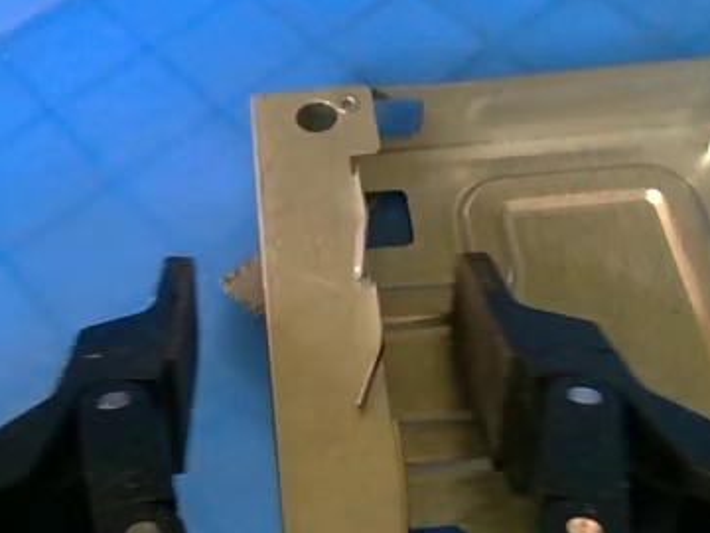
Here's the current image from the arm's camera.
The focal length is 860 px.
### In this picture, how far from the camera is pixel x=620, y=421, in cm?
~11.8 centimetres

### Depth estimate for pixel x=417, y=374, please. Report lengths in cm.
~17.1 centimetres

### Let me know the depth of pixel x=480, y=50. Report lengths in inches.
~9.9 inches

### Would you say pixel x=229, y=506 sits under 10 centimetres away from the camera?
no

